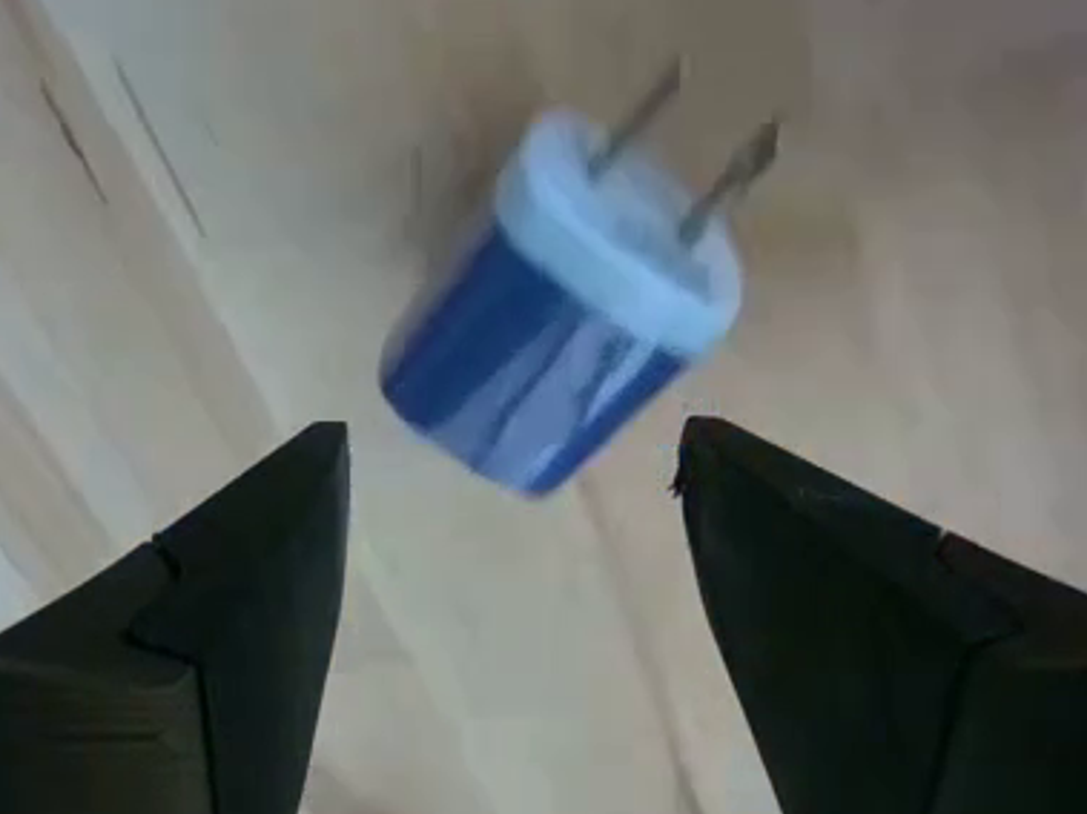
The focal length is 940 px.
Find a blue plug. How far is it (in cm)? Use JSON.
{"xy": [563, 310], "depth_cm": 9.8}
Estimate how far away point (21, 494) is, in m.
0.174
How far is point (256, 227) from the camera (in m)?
0.136
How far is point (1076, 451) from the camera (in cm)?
12.8
